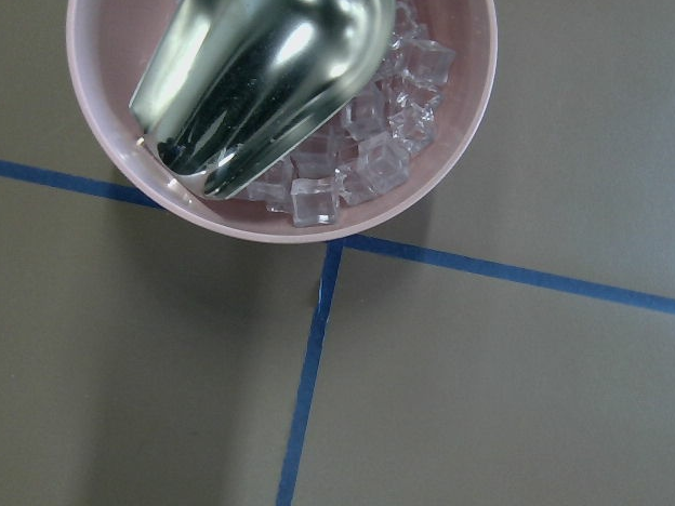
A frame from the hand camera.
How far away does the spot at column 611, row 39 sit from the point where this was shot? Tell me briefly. Looks like 0.348 m.
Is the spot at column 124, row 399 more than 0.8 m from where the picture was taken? Nope
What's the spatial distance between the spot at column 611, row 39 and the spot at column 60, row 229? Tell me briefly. Around 0.391 m.
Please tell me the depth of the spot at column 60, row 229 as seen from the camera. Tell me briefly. Depth: 0.314 m.
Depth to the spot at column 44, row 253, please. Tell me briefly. The camera is 0.312 m from the spot at column 44, row 253.
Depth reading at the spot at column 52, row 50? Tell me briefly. 0.319 m or so.
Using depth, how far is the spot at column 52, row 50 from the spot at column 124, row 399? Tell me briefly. I get 0.227 m.
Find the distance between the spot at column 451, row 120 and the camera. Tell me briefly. The spot at column 451, row 120 sits about 0.268 m away.
